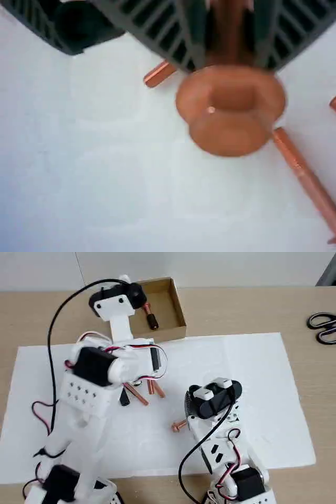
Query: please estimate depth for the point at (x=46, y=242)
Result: I'd say 268 mm.
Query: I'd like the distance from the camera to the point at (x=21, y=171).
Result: Depth: 257 mm.
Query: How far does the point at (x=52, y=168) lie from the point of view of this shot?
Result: Somewhere near 266 mm.
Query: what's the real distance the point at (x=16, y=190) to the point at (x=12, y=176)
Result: Close to 16 mm.
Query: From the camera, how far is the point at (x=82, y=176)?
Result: Around 275 mm.
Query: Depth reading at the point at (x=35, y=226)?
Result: Its depth is about 264 mm.
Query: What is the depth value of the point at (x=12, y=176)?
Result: 255 mm from the camera.
